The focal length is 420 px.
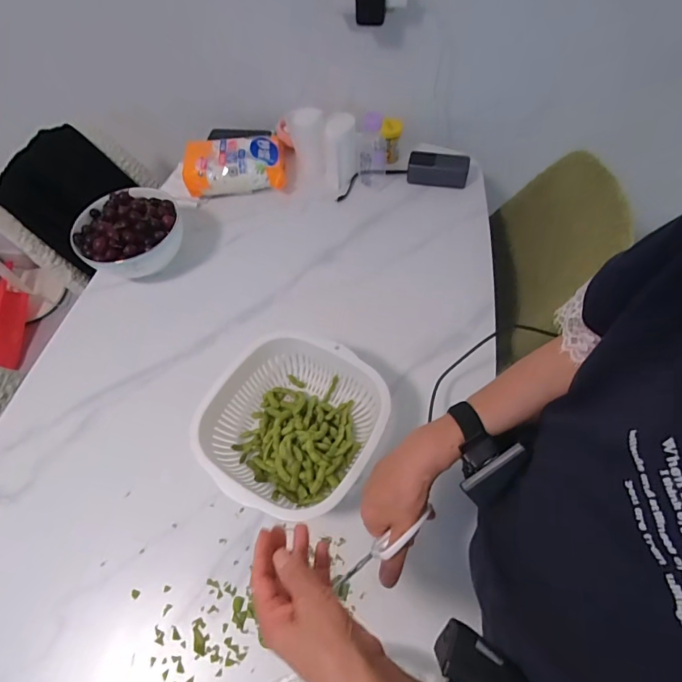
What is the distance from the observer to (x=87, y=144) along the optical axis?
103.2cm

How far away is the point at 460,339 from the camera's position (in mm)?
730

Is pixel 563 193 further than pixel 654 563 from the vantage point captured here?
Yes

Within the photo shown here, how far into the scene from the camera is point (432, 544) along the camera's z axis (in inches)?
22.27

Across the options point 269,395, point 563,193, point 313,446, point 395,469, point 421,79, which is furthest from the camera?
point 421,79

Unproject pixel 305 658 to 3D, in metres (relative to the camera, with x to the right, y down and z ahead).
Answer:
(-0.024, 0.220, 0.291)

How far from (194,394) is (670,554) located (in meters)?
0.672

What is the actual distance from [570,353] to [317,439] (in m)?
0.352

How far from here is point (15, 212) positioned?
867 millimetres

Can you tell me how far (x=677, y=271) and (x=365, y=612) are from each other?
1.632ft

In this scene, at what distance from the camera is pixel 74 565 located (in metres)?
0.574

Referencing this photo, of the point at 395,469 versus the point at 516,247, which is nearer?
the point at 395,469

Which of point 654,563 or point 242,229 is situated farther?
point 242,229

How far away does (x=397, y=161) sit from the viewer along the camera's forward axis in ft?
3.306

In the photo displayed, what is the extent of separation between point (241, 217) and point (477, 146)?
0.851 meters

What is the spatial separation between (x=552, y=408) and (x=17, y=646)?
69.5 cm

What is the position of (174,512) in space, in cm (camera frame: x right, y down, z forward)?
(-23.9, 24.6, 60.2)

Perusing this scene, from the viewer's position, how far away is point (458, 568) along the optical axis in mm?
553

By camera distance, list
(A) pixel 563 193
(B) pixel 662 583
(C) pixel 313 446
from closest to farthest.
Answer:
1. (B) pixel 662 583
2. (C) pixel 313 446
3. (A) pixel 563 193

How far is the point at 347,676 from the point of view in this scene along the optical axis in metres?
0.280

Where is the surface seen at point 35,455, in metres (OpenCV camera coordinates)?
(-0.468, 0.174, 0.643)

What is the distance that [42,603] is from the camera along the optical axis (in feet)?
1.813

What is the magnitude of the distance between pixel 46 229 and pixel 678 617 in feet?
3.690
